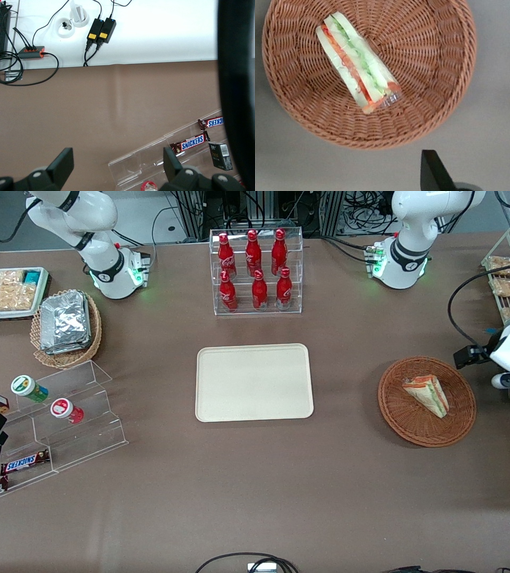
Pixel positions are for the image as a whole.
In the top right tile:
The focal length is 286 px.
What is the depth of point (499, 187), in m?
0.499
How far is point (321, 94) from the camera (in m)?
0.456
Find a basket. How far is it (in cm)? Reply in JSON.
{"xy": [432, 1], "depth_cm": 39.8}
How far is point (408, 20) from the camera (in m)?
0.411
